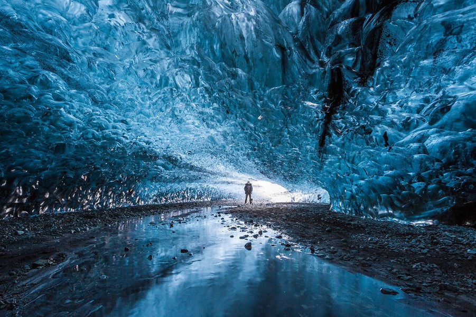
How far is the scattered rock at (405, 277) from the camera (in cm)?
323.2
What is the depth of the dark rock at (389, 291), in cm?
280.7
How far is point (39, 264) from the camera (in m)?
3.701
